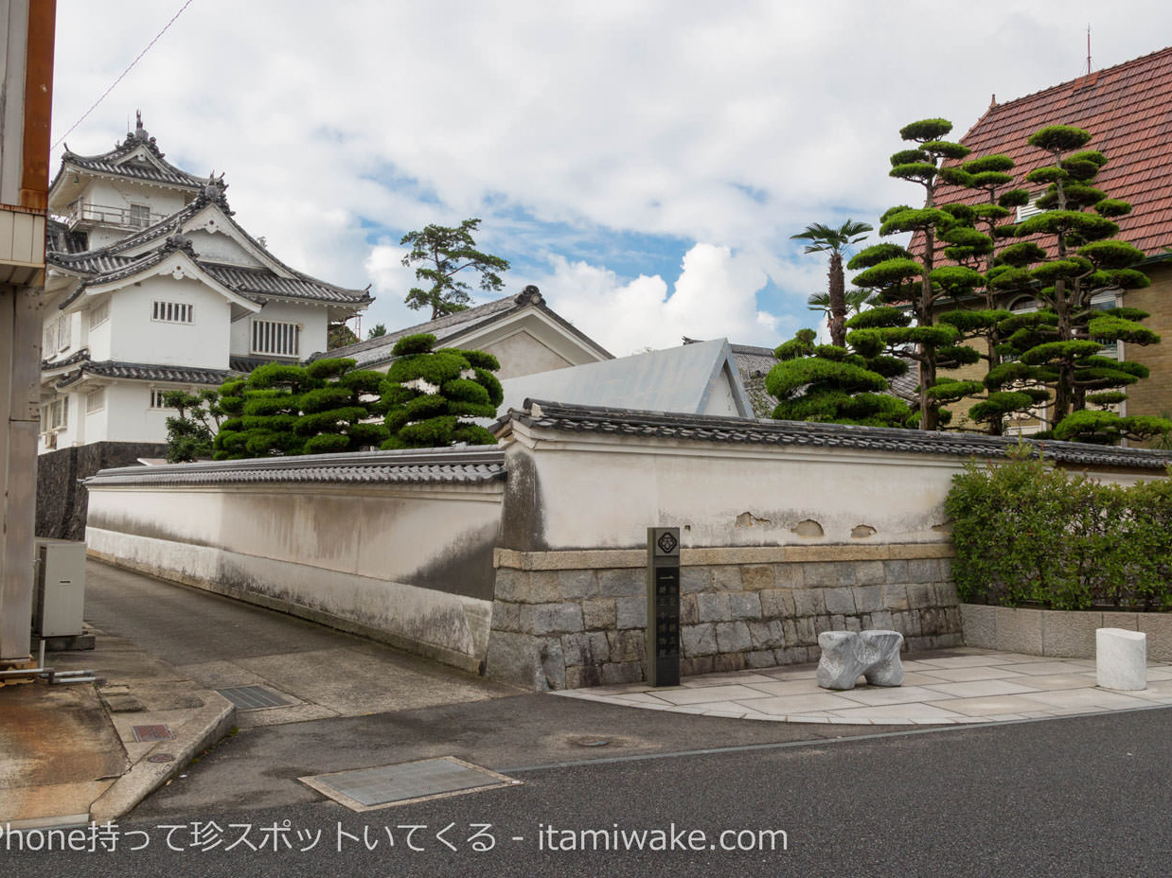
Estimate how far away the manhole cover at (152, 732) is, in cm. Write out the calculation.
Endpoints: (132, 734), (172, 732)
Actual span ≈ 27.7 cm
Span in pixels = √((172 − 132)² + (734 − 732)²) = 40 px
Focal length ≈ 980 px
Distance from the camera = focal length × actual span / span in pixels = 980 × 27.7 / 40 = 678.6 cm
